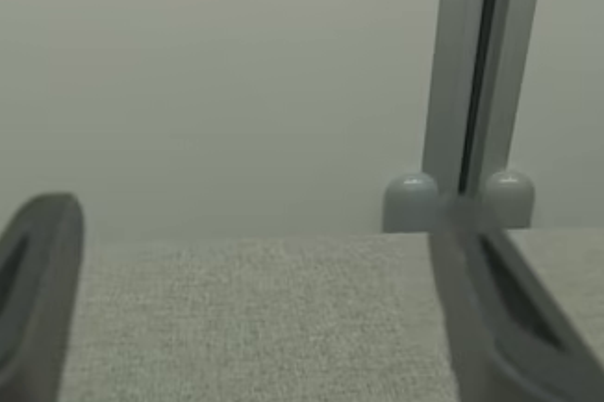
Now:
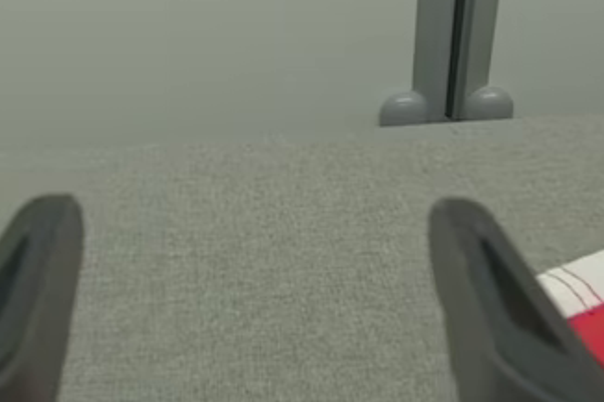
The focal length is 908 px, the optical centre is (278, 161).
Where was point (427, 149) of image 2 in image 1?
hidden
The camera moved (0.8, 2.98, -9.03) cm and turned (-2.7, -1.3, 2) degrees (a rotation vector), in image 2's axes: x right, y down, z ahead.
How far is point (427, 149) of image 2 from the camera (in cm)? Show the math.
Match in image 1: hidden, so can't triangulate
Depth ≈ 43.0 cm
